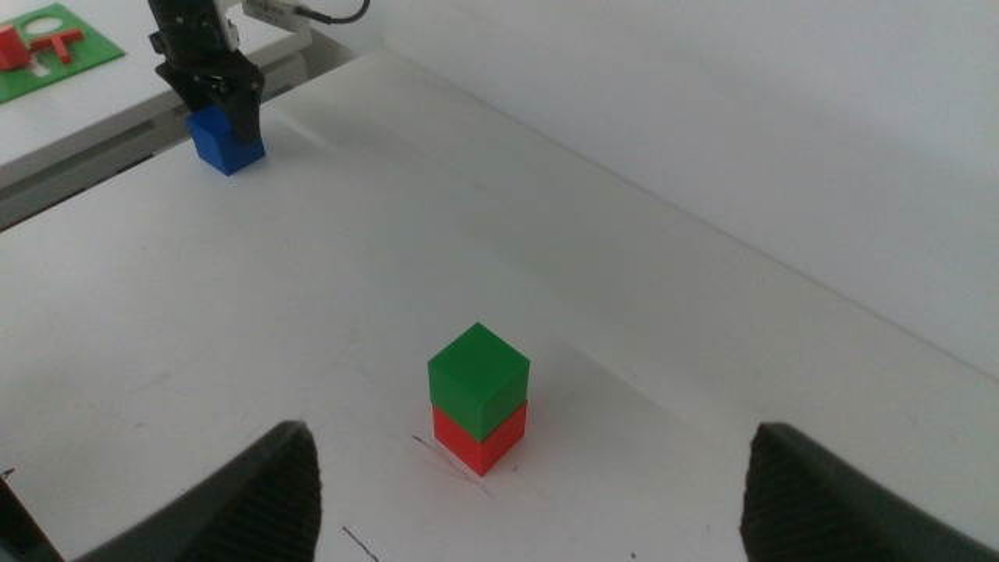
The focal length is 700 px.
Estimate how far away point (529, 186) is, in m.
0.77
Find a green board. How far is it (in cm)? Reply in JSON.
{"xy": [91, 52], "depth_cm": 88.2}
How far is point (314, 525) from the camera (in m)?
0.12
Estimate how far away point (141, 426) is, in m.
0.55
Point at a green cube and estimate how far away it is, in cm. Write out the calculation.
Position in the image: (479, 367)
Edges: (443, 350), (515, 410)
Size in the image = √((515 - 443)² + (410 - 350)²) = 94 px
True size ≈ 6.9 cm
Depth = focal length · true size / size in the image = 700 · 6.9 / 94 = 51.4 cm
